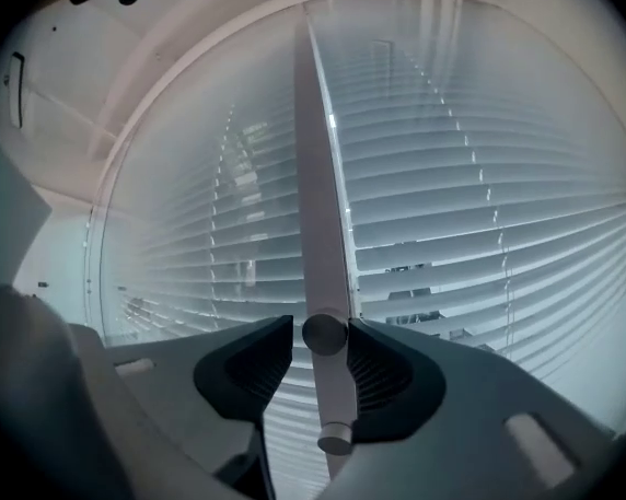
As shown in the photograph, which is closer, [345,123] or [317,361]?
[317,361]

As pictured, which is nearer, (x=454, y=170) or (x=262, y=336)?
(x=262, y=336)

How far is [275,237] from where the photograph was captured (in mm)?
187

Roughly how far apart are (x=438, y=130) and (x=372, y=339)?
210mm

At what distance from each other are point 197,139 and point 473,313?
51.1cm

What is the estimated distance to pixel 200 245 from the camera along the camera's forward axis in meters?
0.23

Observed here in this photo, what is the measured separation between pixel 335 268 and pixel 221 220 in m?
0.19

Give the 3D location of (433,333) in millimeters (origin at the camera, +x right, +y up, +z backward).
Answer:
(107, -77, -120)

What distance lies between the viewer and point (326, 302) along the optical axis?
111mm

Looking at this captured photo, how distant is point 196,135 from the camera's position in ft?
0.91

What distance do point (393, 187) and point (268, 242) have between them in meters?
0.15

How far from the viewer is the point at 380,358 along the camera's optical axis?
2.64 inches

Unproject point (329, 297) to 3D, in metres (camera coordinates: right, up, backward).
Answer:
(0.011, -0.032, -0.110)

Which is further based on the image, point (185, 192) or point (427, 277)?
point (185, 192)

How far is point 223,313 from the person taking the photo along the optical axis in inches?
8.11

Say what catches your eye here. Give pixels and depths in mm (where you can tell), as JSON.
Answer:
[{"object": "blinds", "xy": [468, 237], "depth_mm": 113}, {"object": "tilt wand", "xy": [329, 402]}]

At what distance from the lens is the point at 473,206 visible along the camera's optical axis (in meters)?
0.11

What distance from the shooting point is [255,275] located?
19.2 centimetres
